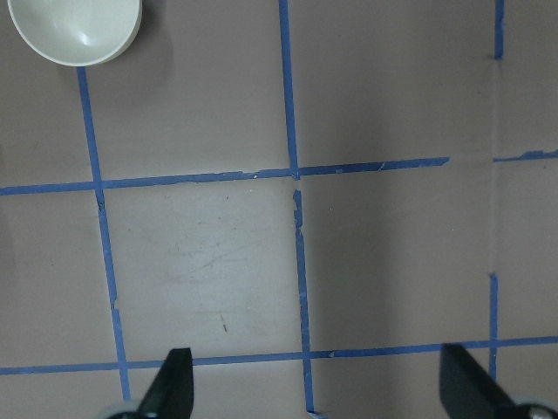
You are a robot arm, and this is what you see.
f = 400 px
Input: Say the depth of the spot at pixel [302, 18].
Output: Close to 18.0 in.
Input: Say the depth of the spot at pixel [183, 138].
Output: Close to 18.9 in.
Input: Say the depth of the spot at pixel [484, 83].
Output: Close to 18.3 in.
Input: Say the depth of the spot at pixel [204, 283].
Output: Close to 20.0 in.
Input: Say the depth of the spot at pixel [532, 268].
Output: Close to 19.7 in.
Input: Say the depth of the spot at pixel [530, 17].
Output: Close to 17.8 in.
